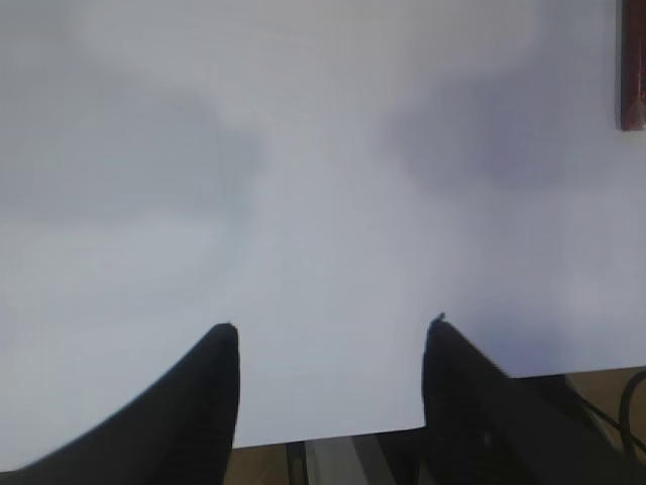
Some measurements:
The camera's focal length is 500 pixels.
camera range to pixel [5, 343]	10 inches
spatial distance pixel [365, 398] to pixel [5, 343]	8 inches
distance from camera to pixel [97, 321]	10 inches
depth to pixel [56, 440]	11 inches
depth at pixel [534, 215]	11 inches
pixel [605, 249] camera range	12 inches
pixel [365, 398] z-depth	11 inches
